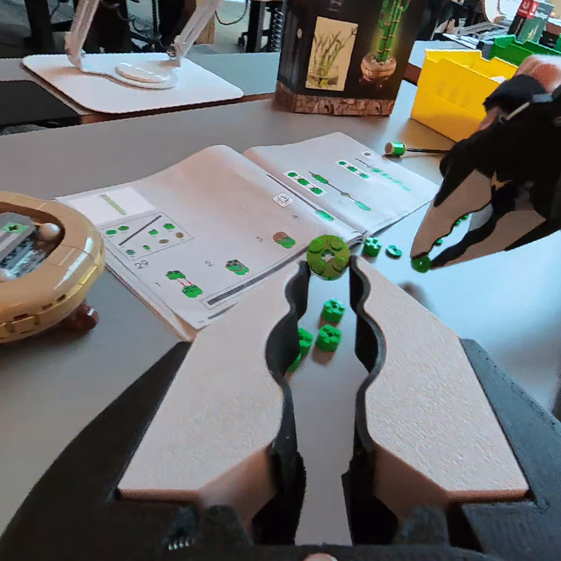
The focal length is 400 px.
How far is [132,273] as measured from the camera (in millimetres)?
298

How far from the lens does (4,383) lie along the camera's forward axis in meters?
0.225

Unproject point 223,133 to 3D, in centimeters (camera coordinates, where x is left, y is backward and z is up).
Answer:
(6.0, -49.5, 17.1)

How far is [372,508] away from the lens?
0.196m

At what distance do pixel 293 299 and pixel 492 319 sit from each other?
27.7 cm

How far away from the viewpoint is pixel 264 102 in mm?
598

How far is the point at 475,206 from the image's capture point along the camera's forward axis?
0.272 m

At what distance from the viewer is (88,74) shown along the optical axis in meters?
0.538

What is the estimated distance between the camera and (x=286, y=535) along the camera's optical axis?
0.602ft

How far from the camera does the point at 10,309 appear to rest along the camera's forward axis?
19.9cm

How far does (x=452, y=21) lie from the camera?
4869 millimetres

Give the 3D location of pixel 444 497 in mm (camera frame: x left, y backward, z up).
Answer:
(-26, -58, -34)

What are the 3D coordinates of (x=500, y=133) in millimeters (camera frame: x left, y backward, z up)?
(-136, -233, 89)
